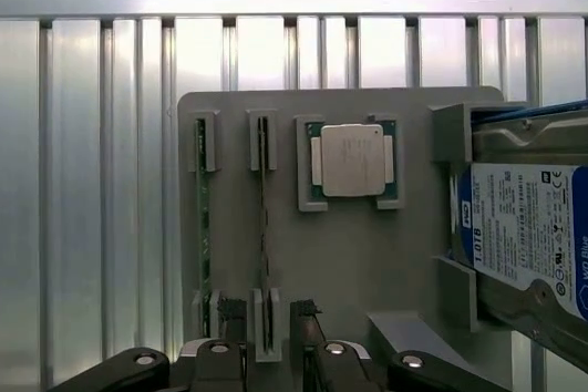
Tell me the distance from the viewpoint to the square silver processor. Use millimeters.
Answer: Roughly 261 mm.
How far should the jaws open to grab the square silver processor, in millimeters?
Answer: Maybe 38 mm.
